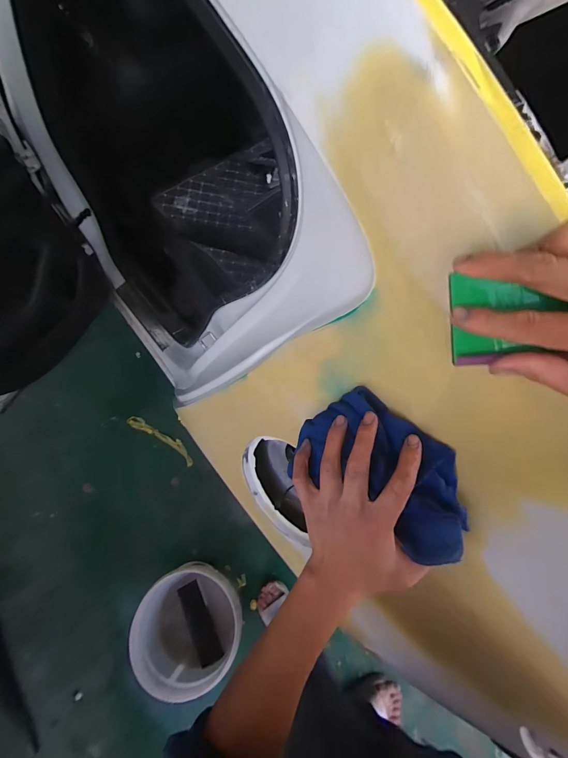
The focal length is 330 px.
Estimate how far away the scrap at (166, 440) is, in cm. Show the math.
Edge pixels: (128, 418), (193, 463)
Physical size ~ 33.6 cm
Size in the image = sqrt((193 - 128)**2 + (463 - 418)**2) = 79 px
Distance = focal length * physical size / size in the image = 330 * 33.6 / 79 = 140.4 cm
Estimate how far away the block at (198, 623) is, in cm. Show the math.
Edge pixels: (186, 583), (214, 664)
Physical size ~ 25.6 cm
Size in the image = sqrt((214 - 186)**2 + (664 - 583)**2) = 86 px
Distance = focal length * physical size / size in the image = 330 * 25.6 / 86 = 98.2 cm
